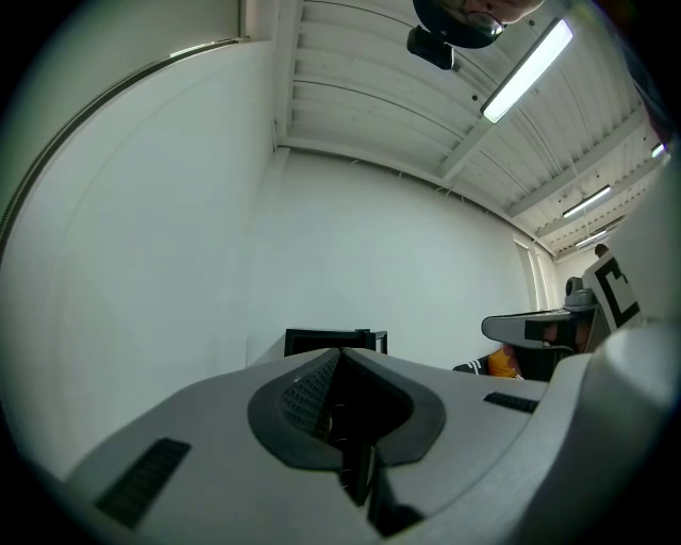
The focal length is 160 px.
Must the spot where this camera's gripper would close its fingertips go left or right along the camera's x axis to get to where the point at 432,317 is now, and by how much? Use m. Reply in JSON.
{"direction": "right", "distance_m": 0.845}

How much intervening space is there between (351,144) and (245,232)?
4.655ft

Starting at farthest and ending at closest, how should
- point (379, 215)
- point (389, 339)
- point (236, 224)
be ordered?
point (379, 215) → point (389, 339) → point (236, 224)

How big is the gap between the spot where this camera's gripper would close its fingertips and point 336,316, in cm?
108.8

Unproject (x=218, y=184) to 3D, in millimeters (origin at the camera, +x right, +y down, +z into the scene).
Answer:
(-612, -440, 639)

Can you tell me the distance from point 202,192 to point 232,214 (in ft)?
1.120

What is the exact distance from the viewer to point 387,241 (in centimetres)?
143.7

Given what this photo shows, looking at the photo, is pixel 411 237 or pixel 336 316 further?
pixel 411 237

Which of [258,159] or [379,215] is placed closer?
[258,159]

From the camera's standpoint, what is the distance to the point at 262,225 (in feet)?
3.851

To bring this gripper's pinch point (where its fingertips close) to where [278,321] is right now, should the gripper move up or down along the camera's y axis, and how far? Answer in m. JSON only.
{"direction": "down", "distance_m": 0.301}

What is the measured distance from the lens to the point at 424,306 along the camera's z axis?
1.343 m

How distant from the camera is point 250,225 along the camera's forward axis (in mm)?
1146

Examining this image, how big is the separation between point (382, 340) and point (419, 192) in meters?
1.760

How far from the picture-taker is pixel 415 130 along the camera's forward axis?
50.77 inches

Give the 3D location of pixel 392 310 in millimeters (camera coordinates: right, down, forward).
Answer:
(429, 318, 1267)

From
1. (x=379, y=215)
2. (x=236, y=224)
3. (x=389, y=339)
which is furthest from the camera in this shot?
(x=379, y=215)

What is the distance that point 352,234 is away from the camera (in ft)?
4.510

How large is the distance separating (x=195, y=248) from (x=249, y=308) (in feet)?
1.986

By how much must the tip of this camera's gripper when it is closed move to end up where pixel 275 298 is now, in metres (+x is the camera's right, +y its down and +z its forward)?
(-0.474, 0.140, 0.989)

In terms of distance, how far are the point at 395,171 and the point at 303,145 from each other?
1.113m

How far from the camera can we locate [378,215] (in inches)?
58.86

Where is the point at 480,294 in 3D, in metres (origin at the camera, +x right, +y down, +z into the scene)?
(1.683, 0.272, 1.558)

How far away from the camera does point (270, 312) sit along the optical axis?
42.03 inches

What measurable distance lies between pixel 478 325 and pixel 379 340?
4.390 feet

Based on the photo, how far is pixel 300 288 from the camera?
3.802 feet
